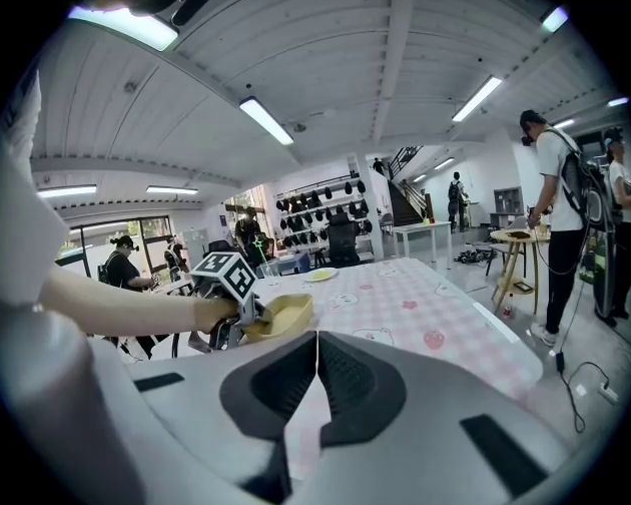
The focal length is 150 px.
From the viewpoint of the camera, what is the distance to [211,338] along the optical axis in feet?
0.620

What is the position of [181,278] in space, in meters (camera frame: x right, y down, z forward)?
(-1.980, 0.368, 1.801)

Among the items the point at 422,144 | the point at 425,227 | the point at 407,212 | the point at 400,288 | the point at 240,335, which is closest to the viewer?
the point at 240,335

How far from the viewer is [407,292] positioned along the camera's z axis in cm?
35.5

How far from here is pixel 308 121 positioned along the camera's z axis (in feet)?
7.373

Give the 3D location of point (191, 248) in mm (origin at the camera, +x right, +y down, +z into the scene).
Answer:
(-3684, -120, 3792)

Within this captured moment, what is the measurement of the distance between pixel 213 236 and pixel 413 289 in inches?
230.67

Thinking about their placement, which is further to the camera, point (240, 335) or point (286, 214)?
point (286, 214)

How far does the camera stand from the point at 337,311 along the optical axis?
354mm

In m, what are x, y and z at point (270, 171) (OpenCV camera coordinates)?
(-1.258, -2.278, 3.903)

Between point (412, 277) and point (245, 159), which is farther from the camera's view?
point (245, 159)

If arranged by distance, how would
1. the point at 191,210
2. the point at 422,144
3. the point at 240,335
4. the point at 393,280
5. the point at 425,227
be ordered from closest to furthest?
the point at 240,335 → the point at 393,280 → the point at 425,227 → the point at 422,144 → the point at 191,210

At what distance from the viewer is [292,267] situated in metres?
2.000

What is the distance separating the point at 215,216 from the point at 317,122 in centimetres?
461.2

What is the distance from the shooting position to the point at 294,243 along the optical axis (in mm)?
3605

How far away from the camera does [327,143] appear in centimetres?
317.4

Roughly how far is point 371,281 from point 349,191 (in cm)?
298.2

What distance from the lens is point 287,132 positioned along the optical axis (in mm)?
2022

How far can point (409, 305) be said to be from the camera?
0.300 m

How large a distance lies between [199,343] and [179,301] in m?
0.092

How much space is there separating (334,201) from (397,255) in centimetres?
175.9

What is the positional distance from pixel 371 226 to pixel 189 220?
527.3 centimetres

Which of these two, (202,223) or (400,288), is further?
(202,223)
